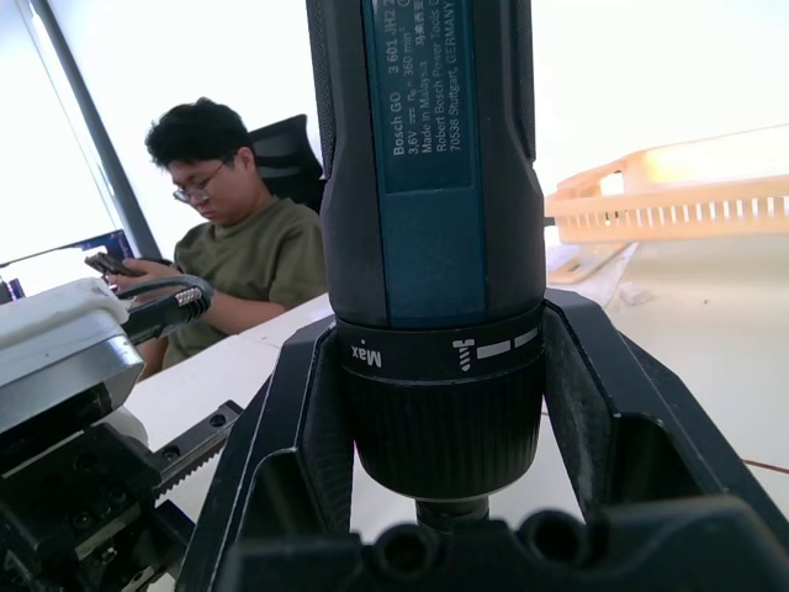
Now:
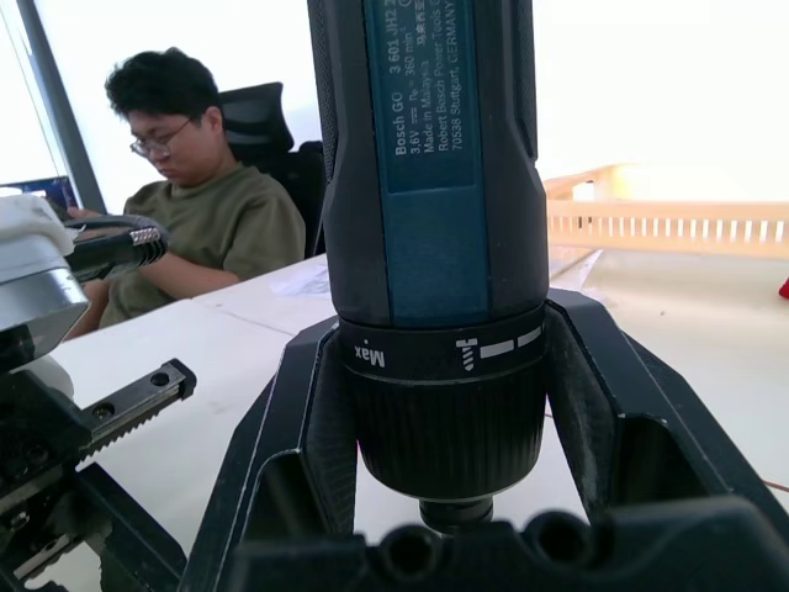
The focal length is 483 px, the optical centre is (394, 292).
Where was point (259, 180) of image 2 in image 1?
[294, 211]
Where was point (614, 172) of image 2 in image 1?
[645, 158]
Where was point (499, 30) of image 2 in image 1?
on the gripper
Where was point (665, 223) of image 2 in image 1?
[695, 209]
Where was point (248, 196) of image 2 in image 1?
[285, 228]
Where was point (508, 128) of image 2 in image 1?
on the gripper
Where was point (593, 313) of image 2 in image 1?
on the gripper
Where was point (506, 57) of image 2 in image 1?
on the gripper
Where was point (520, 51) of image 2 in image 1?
on the gripper
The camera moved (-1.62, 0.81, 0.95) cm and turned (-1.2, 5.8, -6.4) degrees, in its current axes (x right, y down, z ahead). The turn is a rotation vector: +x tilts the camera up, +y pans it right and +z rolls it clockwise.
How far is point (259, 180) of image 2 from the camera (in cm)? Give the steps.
In image 1: (294, 211)
Lens distortion: small
Corrected for the turn = (294, 211) rotated by (1.2, -5.8, 6.4) degrees = (252, 185)
Shift in x = 252 - 259 = -7 px, too small to triangulate
Estimated depth ≈ 99.6 cm
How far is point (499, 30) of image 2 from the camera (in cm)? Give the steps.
In image 1: it moves with the camera, so can't triangulate
Estimated depth ≈ 6.5 cm
